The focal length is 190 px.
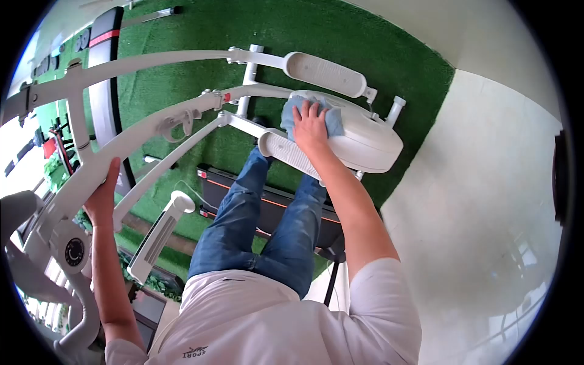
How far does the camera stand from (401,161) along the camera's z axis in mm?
1060

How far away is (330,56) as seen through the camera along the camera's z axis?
76.7 centimetres

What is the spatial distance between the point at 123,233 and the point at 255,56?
7.418ft

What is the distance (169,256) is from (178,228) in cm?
36.8

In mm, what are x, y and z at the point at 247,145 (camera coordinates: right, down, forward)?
(-217, -202, 1120)

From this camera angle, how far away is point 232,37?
2.452 feet

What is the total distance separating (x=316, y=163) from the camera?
1.545 ft

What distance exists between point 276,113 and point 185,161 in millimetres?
764

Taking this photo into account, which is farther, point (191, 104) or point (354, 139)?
point (354, 139)

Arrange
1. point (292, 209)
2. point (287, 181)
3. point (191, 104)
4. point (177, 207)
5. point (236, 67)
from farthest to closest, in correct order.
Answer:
point (177, 207), point (287, 181), point (236, 67), point (292, 209), point (191, 104)

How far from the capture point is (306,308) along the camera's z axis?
9.60 inches

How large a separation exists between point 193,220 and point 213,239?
1314 millimetres

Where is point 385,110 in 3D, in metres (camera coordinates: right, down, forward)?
(0.561, -0.374, 0.864)

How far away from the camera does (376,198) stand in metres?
1.29

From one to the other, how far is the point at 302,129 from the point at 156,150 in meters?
1.27

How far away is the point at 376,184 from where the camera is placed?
1.24 m

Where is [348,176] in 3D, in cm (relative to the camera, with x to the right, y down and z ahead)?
(14.5, -0.4, 40.0)

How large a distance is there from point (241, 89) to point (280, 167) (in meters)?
0.60

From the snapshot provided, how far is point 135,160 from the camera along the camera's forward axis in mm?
1284

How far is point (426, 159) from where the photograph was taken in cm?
90.0

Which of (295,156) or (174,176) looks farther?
(174,176)

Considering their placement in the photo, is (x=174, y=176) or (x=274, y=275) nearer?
(x=274, y=275)

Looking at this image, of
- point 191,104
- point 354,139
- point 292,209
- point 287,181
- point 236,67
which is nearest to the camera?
point 191,104
